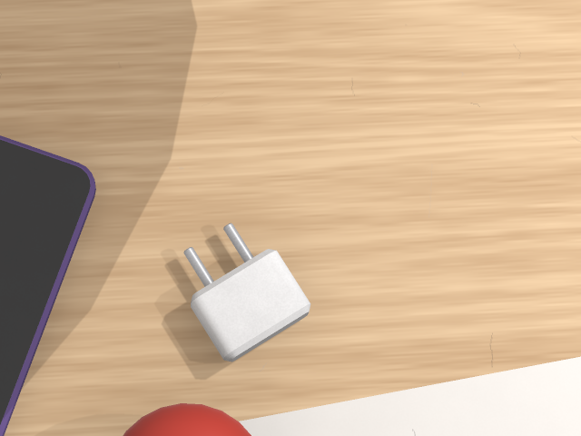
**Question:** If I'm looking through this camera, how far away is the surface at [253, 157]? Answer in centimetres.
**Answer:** It's about 69.8 cm away.

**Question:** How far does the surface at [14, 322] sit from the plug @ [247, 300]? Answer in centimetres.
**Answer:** I get 9.4 cm.

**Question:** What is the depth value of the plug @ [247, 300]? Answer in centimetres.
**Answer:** Roughly 66.7 cm.

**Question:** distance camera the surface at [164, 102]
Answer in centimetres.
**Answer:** Maybe 70.1 cm.

